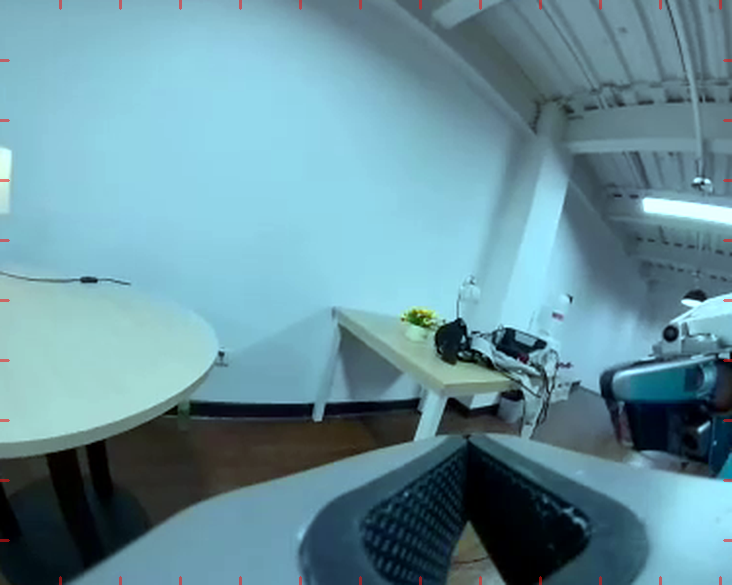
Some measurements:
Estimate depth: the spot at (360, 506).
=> 2.5 in.
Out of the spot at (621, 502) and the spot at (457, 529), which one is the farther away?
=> The spot at (457, 529).
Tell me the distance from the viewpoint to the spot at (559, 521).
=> 2.0 in.
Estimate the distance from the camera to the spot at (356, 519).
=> 2.3 in.
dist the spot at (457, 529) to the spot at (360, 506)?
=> 2.1 in.
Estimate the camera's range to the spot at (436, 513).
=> 3.0 in.
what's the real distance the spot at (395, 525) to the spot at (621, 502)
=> 2.3 in.
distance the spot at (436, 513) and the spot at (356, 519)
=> 1.4 in.
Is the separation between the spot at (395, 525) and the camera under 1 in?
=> No.
